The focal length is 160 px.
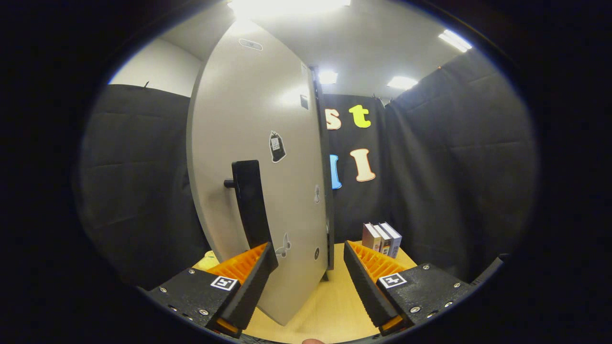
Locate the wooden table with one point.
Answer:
(330, 306)

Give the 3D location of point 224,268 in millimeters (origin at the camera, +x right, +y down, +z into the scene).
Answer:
(-63, 76, 84)

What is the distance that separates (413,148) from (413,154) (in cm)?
4.7

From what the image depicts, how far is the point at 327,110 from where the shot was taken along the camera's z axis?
51.06 inches

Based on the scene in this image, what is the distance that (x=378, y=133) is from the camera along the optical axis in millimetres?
1315

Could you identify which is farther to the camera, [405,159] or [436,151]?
[405,159]

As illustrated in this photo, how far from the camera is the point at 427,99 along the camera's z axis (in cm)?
69.5

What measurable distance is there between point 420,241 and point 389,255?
546 millimetres

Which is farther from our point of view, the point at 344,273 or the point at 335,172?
the point at 335,172

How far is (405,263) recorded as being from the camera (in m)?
0.530

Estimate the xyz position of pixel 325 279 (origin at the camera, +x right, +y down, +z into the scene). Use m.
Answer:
(0.061, 0.490, 0.525)

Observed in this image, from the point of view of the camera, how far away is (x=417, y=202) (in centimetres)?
90.5

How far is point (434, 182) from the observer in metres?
0.774

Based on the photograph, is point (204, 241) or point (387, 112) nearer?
point (204, 241)

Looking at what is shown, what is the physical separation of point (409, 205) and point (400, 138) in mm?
630

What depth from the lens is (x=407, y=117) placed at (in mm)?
1004

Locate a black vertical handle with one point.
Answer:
[249,203]

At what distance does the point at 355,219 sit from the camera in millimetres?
1191

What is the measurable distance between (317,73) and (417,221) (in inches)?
44.18

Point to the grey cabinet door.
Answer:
(253,154)
